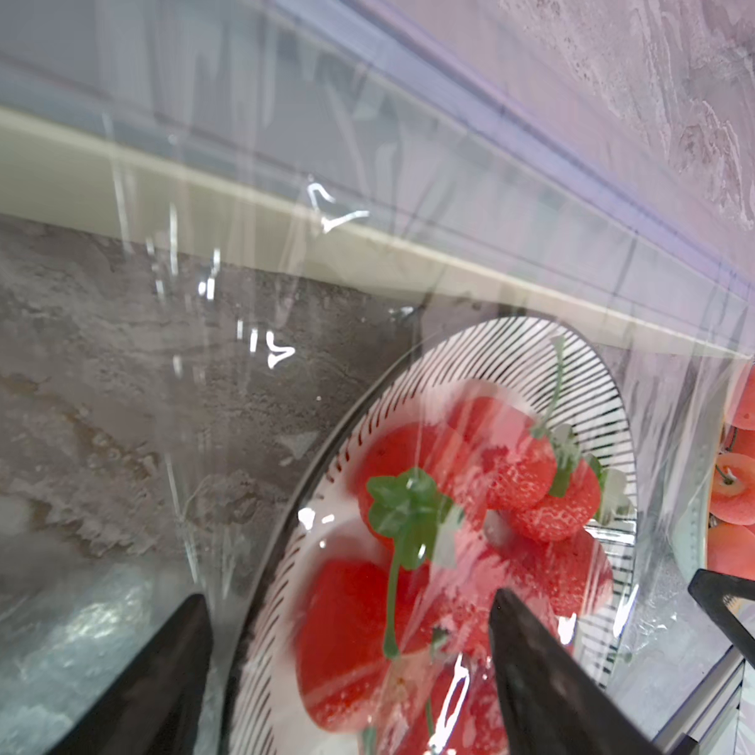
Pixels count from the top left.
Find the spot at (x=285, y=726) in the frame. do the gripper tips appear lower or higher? higher
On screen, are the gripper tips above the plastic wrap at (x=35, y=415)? no
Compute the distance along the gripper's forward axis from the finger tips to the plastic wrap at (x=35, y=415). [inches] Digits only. 0.8
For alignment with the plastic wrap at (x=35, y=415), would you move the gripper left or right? left
